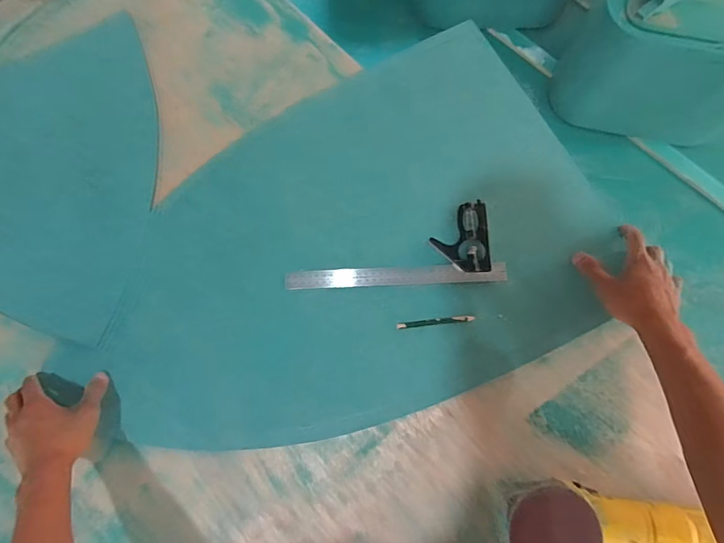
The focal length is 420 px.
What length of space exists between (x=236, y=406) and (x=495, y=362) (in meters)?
0.351

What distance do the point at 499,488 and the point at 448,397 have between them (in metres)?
0.124

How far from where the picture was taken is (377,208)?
0.603 m

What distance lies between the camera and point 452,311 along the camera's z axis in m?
0.573

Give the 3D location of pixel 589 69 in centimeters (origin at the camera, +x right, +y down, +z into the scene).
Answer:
(79.6, -70.7, 148.3)

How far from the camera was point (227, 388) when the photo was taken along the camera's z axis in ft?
1.882

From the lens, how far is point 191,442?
55.7 cm

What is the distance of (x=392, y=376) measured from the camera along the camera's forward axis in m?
0.568

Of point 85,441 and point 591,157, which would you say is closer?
point 85,441

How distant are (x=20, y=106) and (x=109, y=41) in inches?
6.89

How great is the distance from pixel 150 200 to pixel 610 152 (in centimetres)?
161.1

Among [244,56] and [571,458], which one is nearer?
[571,458]

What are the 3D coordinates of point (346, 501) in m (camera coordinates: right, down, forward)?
(-0.019, 0.289, 0.533)

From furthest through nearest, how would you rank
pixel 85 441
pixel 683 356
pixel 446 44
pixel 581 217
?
pixel 446 44 → pixel 581 217 → pixel 85 441 → pixel 683 356

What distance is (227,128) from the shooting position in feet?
2.170

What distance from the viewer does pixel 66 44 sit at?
2.314 ft

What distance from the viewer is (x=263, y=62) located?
0.686 m

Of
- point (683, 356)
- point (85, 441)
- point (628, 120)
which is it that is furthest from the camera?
point (628, 120)

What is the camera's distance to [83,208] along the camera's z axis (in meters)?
0.629

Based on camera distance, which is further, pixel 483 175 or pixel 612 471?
pixel 483 175

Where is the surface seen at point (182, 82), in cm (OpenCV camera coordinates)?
(-28.7, -30.2, 67.7)

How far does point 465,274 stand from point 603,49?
131.1cm

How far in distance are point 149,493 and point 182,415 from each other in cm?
10.1
